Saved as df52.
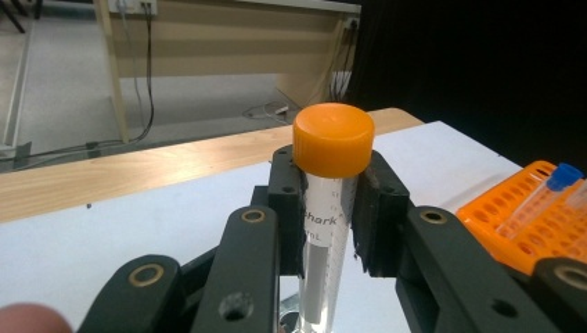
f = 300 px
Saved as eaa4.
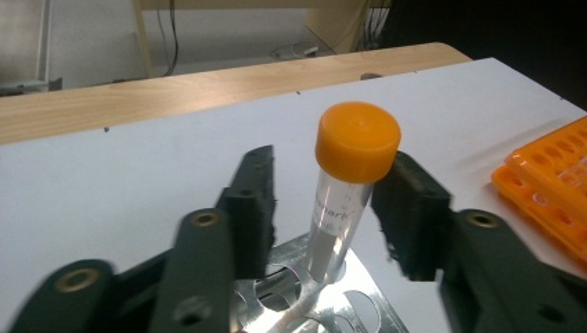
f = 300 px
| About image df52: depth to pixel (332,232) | 0.09 m |
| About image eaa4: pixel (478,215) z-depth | 0.07 m |
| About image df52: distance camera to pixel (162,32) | 1.28 m |
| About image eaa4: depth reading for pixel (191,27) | 1.87 m |
